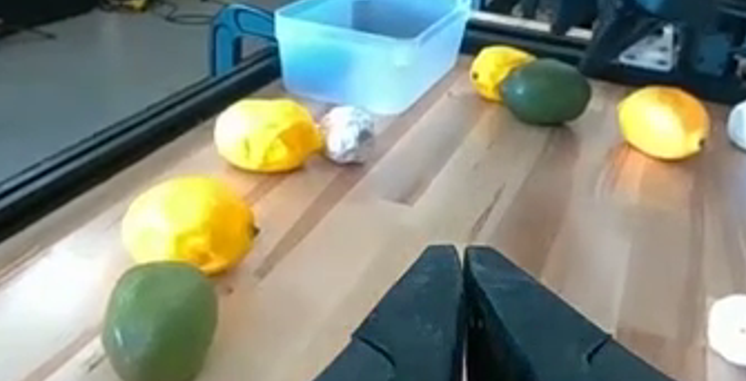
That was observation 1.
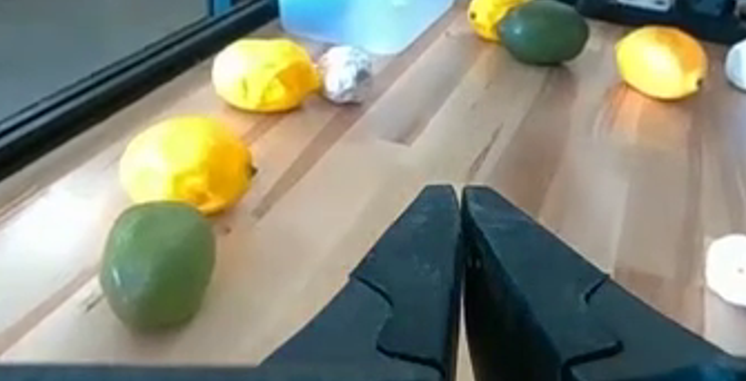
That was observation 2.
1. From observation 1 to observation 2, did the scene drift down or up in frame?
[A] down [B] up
B
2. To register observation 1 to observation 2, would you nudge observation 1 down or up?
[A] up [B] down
A
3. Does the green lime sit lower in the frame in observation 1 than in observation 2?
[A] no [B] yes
B
